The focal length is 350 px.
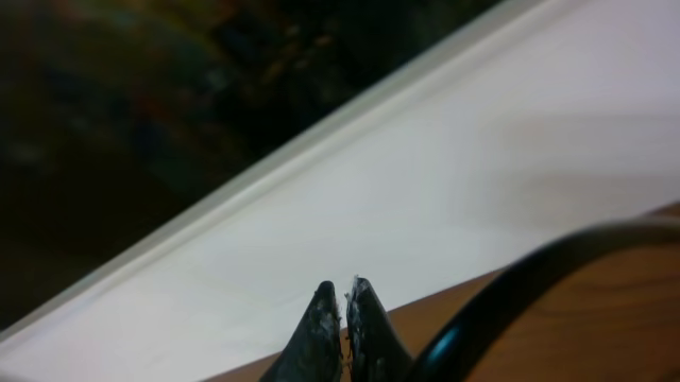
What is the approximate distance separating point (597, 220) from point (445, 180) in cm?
26.4

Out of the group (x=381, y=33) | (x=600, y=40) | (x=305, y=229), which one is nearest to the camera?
(x=600, y=40)

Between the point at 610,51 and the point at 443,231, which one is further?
the point at 443,231

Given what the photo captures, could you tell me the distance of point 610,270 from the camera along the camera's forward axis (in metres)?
0.49

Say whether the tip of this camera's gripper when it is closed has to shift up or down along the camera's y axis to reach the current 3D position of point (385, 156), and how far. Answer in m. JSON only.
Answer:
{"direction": "up", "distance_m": 0.077}

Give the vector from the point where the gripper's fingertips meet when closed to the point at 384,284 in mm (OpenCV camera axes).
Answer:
(84, 134, 515)

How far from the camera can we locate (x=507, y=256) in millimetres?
571

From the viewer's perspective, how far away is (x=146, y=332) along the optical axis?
68.9 cm

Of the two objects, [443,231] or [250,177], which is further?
[443,231]

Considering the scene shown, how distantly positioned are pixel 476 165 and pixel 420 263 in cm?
20.3

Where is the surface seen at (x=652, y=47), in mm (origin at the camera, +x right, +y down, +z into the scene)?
(340, -153, 368)

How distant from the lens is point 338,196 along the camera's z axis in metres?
0.48

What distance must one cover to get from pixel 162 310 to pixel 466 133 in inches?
24.04

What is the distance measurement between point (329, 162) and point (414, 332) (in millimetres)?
352

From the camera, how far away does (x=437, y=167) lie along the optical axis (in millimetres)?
457

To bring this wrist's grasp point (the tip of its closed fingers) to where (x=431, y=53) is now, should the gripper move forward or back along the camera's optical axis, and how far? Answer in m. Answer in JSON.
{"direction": "forward", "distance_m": 0.292}

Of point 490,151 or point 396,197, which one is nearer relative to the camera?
point 490,151

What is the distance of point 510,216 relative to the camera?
1.693 ft

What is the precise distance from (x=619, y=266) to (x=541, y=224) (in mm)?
112

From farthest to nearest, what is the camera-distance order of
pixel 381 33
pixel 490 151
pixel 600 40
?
pixel 381 33
pixel 490 151
pixel 600 40

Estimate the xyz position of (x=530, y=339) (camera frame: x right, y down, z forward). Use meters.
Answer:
(0.278, 0.215, 0.490)

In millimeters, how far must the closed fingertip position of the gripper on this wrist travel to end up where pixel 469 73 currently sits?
363

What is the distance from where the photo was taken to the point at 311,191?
1.568 ft

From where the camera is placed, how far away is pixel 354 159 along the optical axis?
1.469 ft

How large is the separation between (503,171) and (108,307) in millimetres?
710

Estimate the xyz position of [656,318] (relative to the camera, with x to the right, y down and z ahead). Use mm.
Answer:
(397, 161, 426)

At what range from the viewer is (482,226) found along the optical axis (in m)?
0.53
